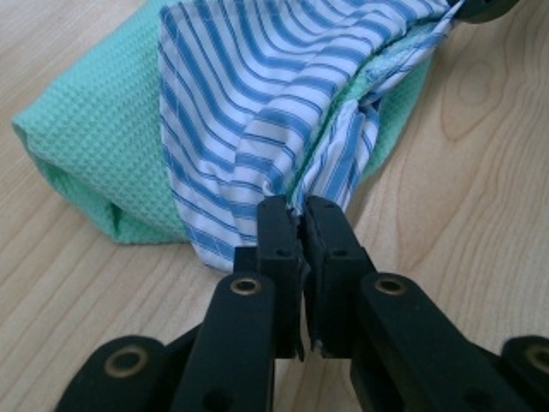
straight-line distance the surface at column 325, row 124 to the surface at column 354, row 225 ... 40 millimetres
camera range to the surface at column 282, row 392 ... 109 millimetres
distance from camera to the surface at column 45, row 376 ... 113 millimetres
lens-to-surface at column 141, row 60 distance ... 124 millimetres
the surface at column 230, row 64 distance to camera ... 131 millimetres
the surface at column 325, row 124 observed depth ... 109 millimetres
